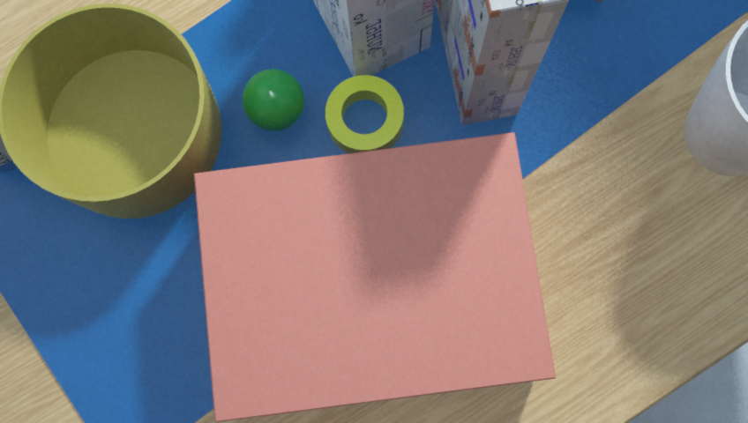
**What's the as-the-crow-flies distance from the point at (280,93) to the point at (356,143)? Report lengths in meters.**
0.06

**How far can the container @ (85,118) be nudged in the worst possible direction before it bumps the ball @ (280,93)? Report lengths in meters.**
0.02

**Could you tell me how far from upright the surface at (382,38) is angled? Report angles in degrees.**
0

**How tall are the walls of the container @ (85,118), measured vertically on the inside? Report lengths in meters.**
0.06

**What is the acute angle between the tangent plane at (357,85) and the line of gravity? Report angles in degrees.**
90

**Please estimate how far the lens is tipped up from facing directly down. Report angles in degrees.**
12

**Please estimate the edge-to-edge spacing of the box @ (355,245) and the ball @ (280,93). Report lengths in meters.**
0.04

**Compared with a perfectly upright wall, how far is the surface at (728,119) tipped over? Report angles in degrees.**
5

